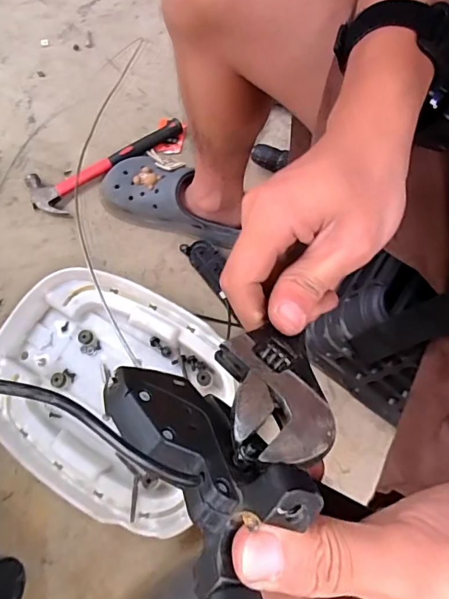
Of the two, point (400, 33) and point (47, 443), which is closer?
point (400, 33)

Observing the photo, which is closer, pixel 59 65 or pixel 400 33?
pixel 400 33

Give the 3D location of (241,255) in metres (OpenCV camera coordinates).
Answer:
(0.008, -0.023, 0.218)

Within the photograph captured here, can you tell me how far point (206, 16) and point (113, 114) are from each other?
1.660 ft

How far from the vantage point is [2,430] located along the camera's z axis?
2.055ft

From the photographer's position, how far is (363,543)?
0.164 metres

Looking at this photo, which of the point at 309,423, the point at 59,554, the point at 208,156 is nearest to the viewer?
the point at 309,423

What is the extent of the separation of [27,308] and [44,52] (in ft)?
1.679

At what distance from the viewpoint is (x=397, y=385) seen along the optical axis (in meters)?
0.532

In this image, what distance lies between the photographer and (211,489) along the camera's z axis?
16.1 centimetres

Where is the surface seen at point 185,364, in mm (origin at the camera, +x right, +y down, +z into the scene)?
(-58, 85, 666)

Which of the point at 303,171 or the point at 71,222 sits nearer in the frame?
the point at 303,171

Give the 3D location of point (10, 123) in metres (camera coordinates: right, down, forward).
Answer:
(-0.393, -0.322, 0.755)

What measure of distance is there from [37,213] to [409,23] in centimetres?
63.1

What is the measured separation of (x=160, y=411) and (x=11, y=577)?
18.3 centimetres

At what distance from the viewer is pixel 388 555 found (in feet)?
0.527

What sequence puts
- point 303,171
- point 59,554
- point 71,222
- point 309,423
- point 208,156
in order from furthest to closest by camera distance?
point 71,222
point 59,554
point 208,156
point 303,171
point 309,423

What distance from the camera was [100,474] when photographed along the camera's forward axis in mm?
624

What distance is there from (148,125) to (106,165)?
0.369ft

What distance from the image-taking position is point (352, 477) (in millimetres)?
644

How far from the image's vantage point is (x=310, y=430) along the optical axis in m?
0.188

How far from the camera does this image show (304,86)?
0.333 meters

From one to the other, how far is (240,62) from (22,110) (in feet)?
1.944
